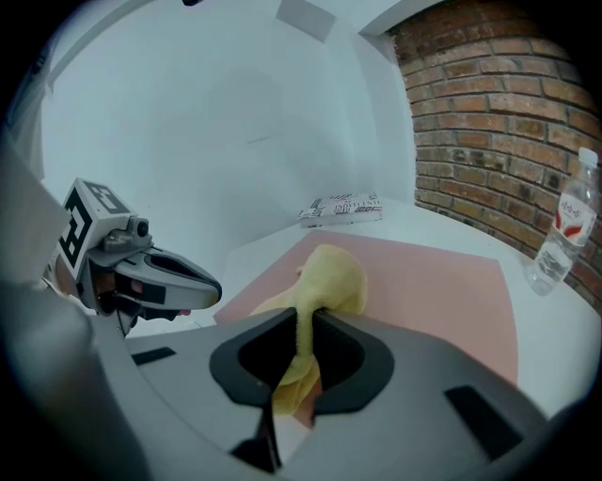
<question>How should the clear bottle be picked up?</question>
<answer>Grip it gently around the middle so the thin plastic doesn't get crushed.</answer>
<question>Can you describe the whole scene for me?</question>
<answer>A gripper with black fingertips is holding a soft yellow item over a pink mat on a white table. A second gripper with a black and white marker is on the left, and a printed box and a clear bottle are also on the table. Behind them are a white wall and a brick wall.</answer>
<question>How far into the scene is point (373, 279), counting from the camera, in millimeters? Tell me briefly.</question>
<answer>The camera is 148 mm from point (373, 279).</answer>
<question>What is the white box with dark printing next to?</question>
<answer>The pink mat</answer>
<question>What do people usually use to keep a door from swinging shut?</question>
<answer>A doorstop</answer>
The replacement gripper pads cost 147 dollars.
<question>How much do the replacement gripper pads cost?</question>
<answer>147 dollars</answer>
